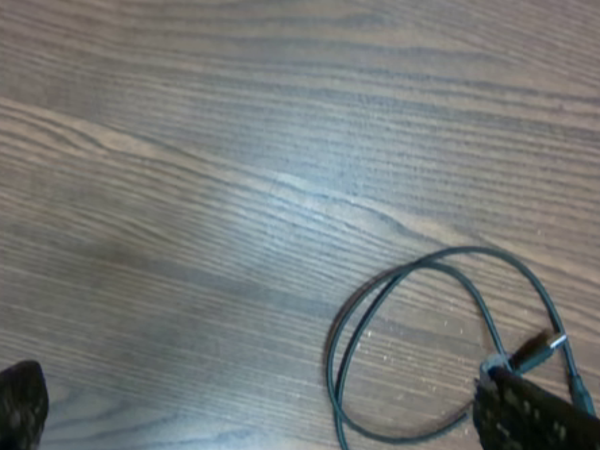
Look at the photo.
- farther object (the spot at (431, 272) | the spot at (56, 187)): The spot at (431, 272)
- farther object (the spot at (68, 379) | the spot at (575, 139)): The spot at (575, 139)
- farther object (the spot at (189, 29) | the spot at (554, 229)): The spot at (554, 229)
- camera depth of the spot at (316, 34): 28.6 cm
